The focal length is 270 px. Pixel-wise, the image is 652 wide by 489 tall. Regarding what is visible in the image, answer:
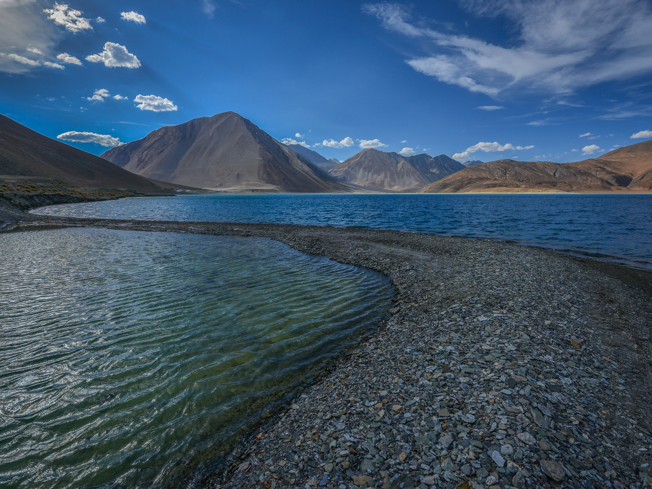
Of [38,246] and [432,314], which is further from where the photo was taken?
[38,246]

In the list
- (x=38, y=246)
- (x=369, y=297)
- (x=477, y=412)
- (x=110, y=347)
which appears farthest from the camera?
(x=38, y=246)

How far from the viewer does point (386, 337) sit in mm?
9056

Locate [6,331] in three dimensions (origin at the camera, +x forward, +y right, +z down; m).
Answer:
(9.16, -10.50, 2.88)

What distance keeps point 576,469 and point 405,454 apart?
2.55 meters

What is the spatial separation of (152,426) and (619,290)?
1928cm

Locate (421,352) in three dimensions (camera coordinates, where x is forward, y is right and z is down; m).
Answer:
(7.76, 2.72, 3.09)

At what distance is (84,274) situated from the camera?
1485 centimetres

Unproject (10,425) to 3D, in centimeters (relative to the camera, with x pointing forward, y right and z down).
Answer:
(569, -646, 371)

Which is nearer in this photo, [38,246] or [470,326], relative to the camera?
[470,326]

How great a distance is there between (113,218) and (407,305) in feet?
162

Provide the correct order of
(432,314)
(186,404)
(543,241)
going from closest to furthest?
(186,404) → (432,314) → (543,241)

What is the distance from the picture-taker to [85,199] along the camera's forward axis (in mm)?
79583

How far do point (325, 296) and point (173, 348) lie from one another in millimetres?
6426

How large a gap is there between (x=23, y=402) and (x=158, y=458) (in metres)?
3.86

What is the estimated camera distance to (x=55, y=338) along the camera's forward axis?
29.1 ft

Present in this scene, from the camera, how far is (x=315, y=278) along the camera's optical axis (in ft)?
50.4

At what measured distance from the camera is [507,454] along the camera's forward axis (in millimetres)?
4369

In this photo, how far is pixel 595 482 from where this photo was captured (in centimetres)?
397

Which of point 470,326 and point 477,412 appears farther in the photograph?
point 470,326

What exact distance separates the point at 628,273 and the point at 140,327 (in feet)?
82.2

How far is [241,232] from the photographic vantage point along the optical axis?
3183 centimetres

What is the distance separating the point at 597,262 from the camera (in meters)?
18.4
